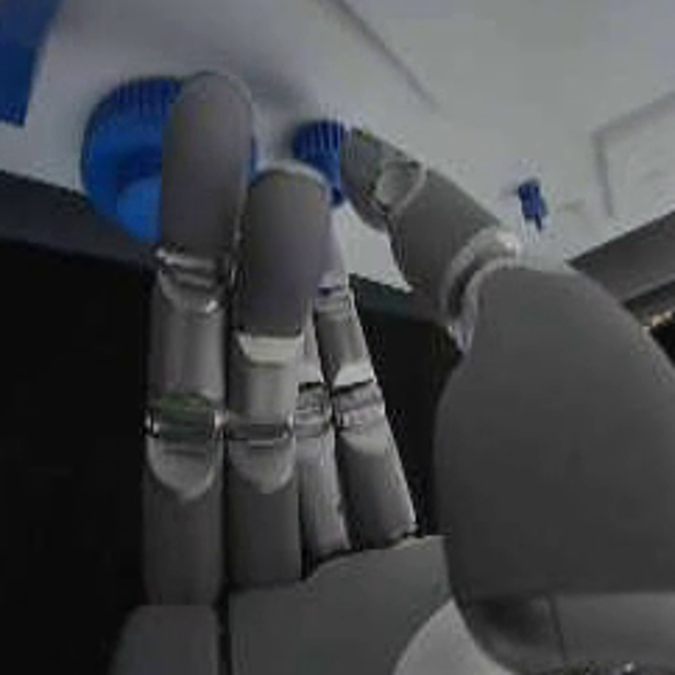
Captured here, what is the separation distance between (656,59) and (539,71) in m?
0.050

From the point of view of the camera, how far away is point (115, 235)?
0.163 metres

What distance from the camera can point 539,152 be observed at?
5.84 inches

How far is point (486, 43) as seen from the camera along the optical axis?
3.69 inches

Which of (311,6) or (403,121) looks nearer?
(311,6)

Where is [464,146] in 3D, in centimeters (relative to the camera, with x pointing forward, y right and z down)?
(14.3, 5.1, -6.5)

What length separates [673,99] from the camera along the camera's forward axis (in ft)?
0.355

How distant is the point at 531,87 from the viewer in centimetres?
11.1

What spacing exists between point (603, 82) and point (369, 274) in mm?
168

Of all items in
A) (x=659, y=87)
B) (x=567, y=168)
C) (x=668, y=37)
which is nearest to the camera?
(x=668, y=37)

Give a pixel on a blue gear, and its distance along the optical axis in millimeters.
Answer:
[132,152], 103 millimeters

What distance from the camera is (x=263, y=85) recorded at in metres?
0.106

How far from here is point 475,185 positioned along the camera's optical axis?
169 mm

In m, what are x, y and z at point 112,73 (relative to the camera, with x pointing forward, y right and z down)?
(0.091, -0.068, -0.059)

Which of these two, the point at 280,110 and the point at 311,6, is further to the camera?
the point at 280,110

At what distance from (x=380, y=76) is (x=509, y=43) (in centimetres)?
4.2

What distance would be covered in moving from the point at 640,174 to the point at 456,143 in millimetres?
120

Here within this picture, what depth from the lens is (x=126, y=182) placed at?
105 mm
